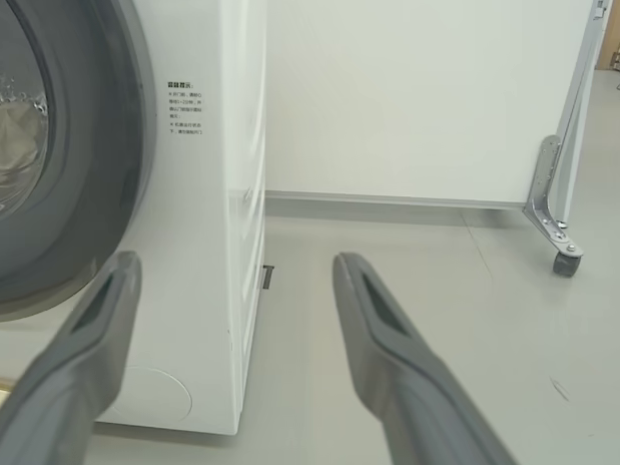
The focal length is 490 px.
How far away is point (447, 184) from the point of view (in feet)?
3.81

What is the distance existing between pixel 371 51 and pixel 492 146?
0.33 metres

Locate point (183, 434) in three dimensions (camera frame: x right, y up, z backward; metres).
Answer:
(-0.170, -0.276, -0.637)

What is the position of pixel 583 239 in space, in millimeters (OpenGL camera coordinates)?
(602, -17, -1216)

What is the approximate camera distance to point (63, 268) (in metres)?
0.44

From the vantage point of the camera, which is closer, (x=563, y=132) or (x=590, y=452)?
(x=590, y=452)

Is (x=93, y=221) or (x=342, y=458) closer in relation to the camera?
(x=93, y=221)

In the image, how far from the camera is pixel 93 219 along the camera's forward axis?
0.42m

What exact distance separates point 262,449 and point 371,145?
2.303 ft

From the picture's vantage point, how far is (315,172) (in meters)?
1.14

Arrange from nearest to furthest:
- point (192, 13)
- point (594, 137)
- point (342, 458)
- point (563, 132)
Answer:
1. point (192, 13)
2. point (342, 458)
3. point (563, 132)
4. point (594, 137)

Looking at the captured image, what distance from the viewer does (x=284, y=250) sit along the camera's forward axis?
110.2 cm

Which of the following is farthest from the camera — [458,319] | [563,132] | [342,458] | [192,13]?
[563,132]

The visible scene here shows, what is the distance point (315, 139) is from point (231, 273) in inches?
25.74

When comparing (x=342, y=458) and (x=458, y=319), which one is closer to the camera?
(x=342, y=458)

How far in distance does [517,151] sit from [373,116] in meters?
0.31

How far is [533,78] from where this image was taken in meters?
1.07

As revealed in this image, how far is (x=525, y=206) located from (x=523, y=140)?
0.500ft

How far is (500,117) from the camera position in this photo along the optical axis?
1098 millimetres

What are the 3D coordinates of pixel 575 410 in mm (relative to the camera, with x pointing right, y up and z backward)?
(370, -252, -747)

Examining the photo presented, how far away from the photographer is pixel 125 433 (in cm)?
62.8

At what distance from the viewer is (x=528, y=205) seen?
118.1cm

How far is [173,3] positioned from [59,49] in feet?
0.33
